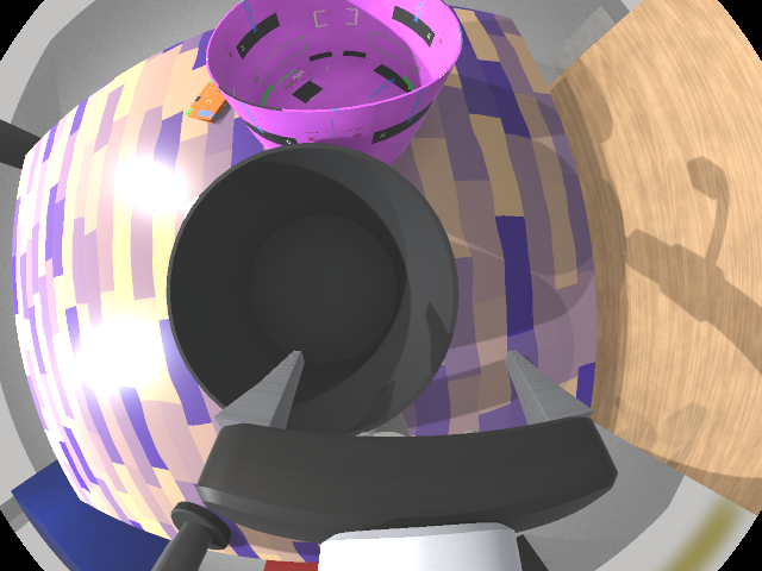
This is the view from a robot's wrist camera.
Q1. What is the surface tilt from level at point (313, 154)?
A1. ~87 degrees

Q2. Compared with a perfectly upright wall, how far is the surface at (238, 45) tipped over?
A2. ~2 degrees

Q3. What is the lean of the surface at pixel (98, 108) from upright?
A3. ~90 degrees

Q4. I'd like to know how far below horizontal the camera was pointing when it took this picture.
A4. ~85 degrees

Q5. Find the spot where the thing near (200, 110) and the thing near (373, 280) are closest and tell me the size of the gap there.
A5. ~14 cm

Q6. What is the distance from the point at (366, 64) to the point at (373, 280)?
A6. ~23 cm

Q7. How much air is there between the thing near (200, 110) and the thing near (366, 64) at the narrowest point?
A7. ~5 cm

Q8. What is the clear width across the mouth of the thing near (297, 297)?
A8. ~16 cm

